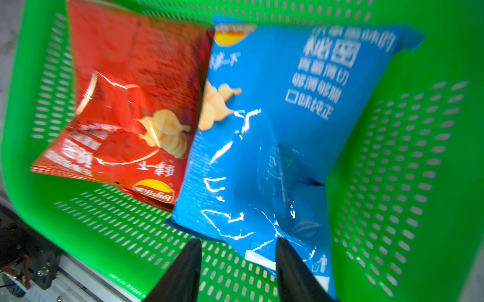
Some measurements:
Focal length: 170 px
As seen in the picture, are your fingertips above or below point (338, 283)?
above
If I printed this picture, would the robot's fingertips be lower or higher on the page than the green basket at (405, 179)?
lower
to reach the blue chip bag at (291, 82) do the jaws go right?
yes
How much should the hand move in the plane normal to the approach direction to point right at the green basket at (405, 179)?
right: 11.0 cm / up: 2.1 cm
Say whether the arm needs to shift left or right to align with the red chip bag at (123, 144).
left
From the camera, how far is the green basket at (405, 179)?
11.2 cm
